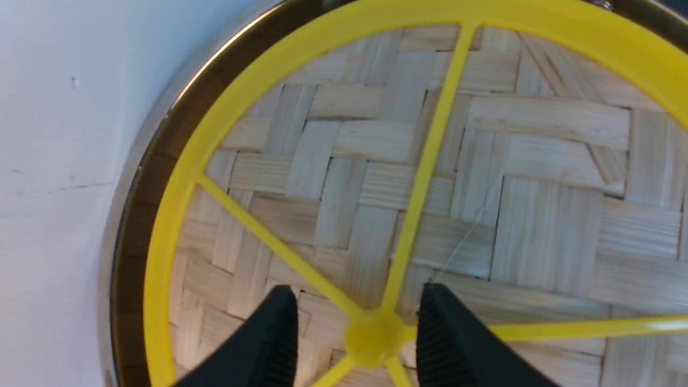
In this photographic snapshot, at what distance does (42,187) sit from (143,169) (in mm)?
38

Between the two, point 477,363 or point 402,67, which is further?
point 402,67

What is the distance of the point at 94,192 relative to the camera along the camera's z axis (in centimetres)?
20.7

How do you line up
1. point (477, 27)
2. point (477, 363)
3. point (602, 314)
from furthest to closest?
point (477, 27), point (602, 314), point (477, 363)

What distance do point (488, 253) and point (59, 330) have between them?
0.181m

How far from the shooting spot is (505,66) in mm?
154

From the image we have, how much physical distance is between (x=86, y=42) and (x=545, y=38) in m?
0.162

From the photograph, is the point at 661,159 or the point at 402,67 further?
the point at 402,67

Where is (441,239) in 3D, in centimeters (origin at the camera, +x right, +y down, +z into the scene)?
(2.9, 1.2, 14.9)

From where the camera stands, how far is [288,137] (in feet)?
0.590

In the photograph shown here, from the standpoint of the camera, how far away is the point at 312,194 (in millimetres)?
170

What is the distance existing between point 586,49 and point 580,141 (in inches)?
1.12

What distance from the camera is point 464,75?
0.516 ft

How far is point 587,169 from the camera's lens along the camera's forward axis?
0.138 m

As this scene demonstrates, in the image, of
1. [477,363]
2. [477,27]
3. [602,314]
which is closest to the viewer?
[477,363]

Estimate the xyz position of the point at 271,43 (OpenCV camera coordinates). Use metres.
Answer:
(-0.030, -0.062, 0.194)

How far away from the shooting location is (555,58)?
0.149m

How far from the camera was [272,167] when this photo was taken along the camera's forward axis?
0.180 m

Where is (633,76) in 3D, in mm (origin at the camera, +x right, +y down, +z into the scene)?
(83, -36, 140)

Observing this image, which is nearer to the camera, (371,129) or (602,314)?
(602,314)

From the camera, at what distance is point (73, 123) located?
0.189m

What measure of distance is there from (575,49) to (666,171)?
0.144 ft
